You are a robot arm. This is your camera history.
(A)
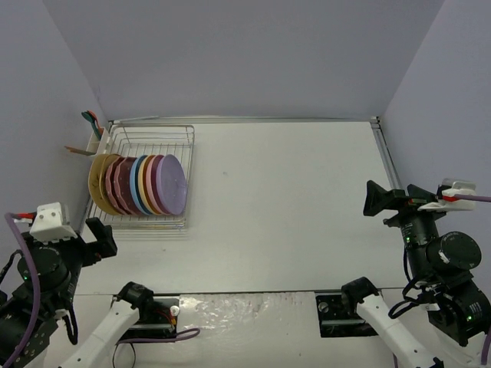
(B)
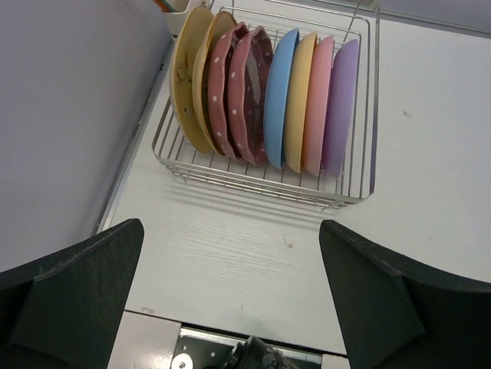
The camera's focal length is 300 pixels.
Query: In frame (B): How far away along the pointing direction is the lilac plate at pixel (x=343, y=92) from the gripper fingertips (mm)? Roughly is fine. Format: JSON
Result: {"estimate_mm": 223}
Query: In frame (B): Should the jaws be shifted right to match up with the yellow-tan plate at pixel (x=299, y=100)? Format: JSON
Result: {"estimate": true}
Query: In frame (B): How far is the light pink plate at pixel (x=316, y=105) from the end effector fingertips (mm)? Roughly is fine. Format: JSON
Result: {"estimate_mm": 246}
